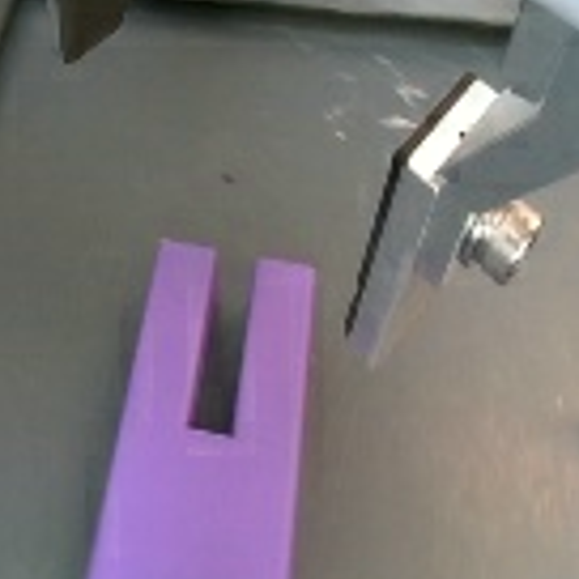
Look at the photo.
The distance between the lens and the surface at x=466, y=406 is 8.9 inches.
Looking through the camera, the surface at x=249, y=542 is about 7.0 inches away.
The depth of the surface at x=253, y=19 is 12.1 inches.
The distance from the camera to the surface at x=134, y=172 is 10.2 inches.
Looking through the camera, the surface at x=440, y=325 is about 9.4 inches away.
